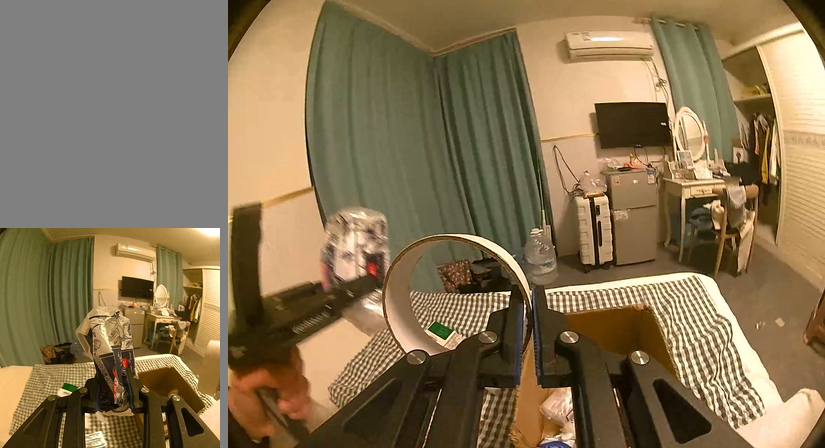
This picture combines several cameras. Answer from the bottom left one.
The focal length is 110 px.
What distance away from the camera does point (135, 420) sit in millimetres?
334

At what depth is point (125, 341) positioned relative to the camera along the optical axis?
0.109 metres

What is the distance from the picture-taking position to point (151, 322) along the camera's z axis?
2052 millimetres

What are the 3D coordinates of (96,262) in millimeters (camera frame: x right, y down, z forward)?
(-285, -1537, 1722)

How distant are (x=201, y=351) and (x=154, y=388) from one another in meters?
2.218

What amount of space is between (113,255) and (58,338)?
2129 mm

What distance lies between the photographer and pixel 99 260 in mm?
1711

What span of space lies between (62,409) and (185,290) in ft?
10.634

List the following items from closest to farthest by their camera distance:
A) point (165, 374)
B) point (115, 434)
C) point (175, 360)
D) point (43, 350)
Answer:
point (115, 434) < point (165, 374) < point (175, 360) < point (43, 350)

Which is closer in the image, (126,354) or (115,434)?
(126,354)

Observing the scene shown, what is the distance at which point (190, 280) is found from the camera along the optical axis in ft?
6.475

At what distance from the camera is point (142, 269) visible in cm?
188.0

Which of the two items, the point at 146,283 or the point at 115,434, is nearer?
the point at 115,434

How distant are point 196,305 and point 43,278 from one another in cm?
337.4

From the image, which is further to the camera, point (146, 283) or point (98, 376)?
point (146, 283)

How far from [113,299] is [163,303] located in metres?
1.173

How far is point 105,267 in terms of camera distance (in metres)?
1.790

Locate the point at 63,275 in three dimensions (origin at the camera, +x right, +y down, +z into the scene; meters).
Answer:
(-0.943, -1.263, 1.721)

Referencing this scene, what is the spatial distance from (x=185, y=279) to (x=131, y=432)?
3.275 meters

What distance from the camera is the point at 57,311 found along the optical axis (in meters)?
1.955

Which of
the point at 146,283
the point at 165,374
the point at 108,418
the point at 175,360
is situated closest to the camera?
the point at 108,418

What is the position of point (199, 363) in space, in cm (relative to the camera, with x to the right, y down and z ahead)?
(176.5, 47.1, 149.6)

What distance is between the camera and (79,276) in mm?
1795
